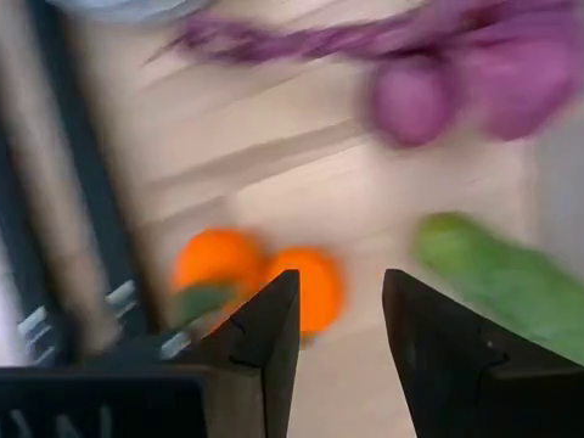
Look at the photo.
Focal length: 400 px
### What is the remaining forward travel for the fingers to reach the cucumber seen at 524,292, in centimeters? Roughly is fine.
About 6 centimeters.

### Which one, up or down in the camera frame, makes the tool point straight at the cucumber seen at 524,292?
It's down.

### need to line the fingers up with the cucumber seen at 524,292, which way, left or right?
Right, I think.

